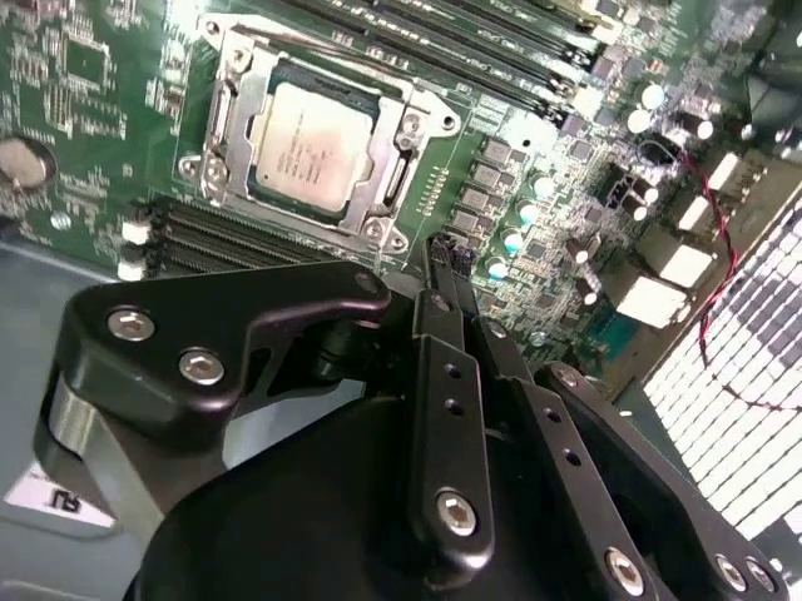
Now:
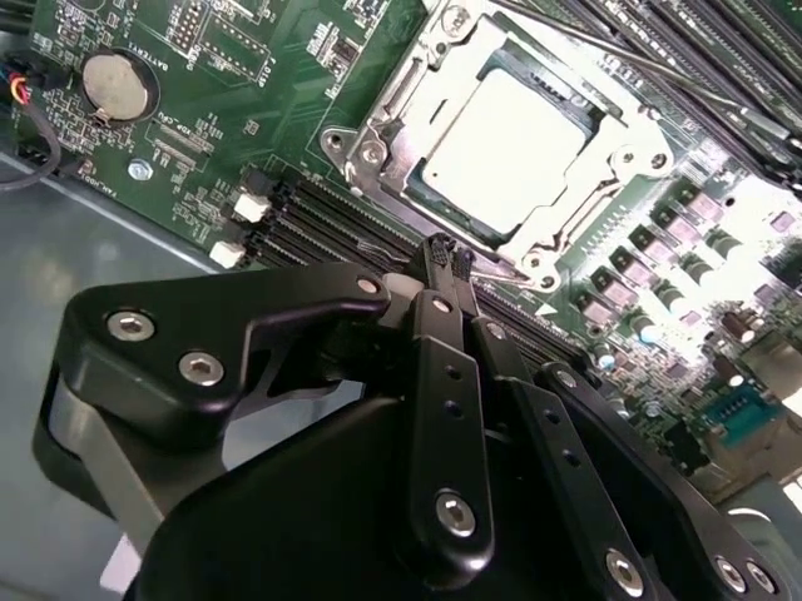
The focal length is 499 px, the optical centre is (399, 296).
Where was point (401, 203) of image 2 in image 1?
[253, 204]
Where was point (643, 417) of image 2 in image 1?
[533, 348]
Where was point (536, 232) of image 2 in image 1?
[365, 204]
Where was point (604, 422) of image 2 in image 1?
on the gripper
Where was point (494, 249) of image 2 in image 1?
[336, 226]
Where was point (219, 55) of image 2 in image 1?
[87, 123]
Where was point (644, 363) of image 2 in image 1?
[514, 299]
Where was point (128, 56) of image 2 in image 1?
[24, 140]
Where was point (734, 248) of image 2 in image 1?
[538, 182]
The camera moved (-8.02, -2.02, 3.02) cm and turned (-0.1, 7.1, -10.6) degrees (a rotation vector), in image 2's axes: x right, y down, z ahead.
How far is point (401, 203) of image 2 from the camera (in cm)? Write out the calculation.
In image 1: (253, 204)
Lens distortion: small
Without the rotation = (253, 204) rotated by (0.1, -7.1, 10.6) degrees = (204, 167)
Parallax in x = 204 - 401 = -197 px
Pixels from centre = 204 - 399 = -195 px
Depth = (focal length · move right - pixels from centre · move ahead) / parallax = (499 · (-8.02) - (-195) · 3.02) / (-197) = (-4001.98 - (-588.9)) / (-197) = -3413.08 / (-197) = 17.3 cm
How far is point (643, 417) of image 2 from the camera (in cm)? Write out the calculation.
In image 1: (533, 348)
Lens distortion: small
Without the rotation = (533, 348) rotated by (0.1, -7.1, 10.6) degrees = (457, 363)
Parallax in x = 457 - 643 = -186 px
Pixels from centre = 457 - 399 = 58 px
Depth = (focal length · move right - pixels from centre · move ahead) / parallax = (499 · (-8.02) - 58 · 3.02) / (-186) = (-4001.98 - 175.16) / (-186) = -4177.14 / (-186) = 22.5 cm
